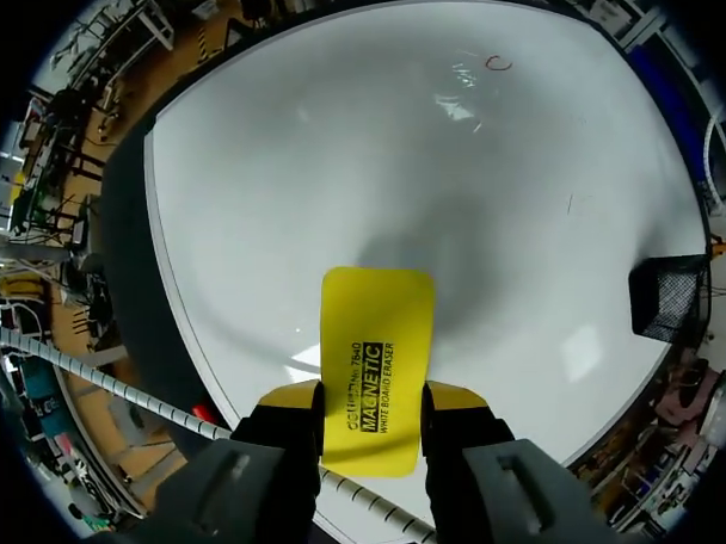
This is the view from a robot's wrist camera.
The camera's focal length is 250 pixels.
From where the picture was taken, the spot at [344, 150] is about 0.168 meters away.
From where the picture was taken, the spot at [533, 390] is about 0.154 meters away.
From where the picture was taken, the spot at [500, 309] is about 0.158 meters away.
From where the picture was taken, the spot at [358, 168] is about 0.167 meters away.
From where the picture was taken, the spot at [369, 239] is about 0.165 meters away.
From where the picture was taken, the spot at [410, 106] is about 0.166 meters away.
